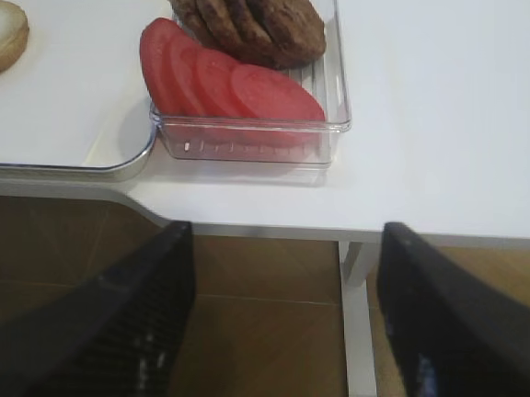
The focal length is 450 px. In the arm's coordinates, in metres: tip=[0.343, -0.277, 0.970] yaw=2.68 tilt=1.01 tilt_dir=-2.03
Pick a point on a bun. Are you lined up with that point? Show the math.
Bun: at (9, 19)
Going straight down, the gripper lands at: (285, 376)
Error right in the image ≈ -0.231 m
Error up in the image ≈ 0.267 m
Image right, in the arm's axes = (cos(yaw), sin(yaw)) = (cos(2.68), sin(2.68)) = (-0.895, 0.445)
Image up, in the arm's axes = (-sin(yaw), cos(yaw)) = (-0.445, -0.895)
Move = error right × image right + error up × image up = -0.231 × (-0.895, 0.445) + 0.267 × (-0.445, -0.895) = (0.088, -0.342) m
Goal = tip + move = (0.343, -0.277) + (0.088, -0.342) = (0.431, -0.619) m
Length of the move = √(0.088² + (-0.342)²) = 0.353 m
Lined up (within 0.02 m)? 0.353 ≥ 0.02, so no
